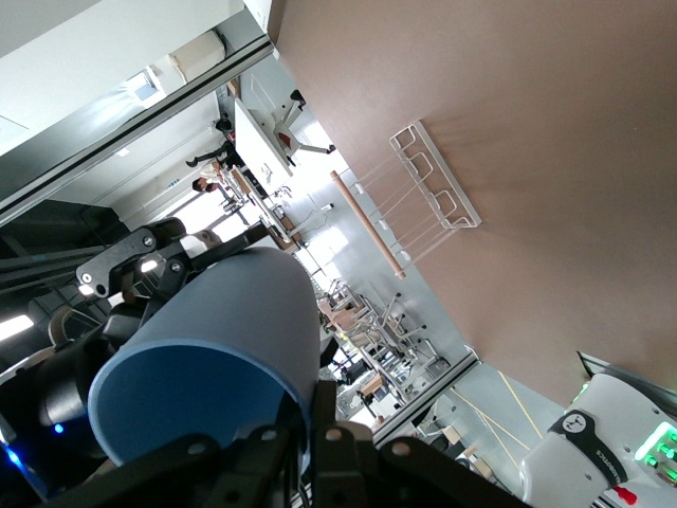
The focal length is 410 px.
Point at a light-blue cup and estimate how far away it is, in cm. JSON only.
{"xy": [209, 367], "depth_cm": 18.9}
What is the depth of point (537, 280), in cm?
74.6
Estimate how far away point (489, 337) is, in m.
1.158
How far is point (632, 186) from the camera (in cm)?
45.1
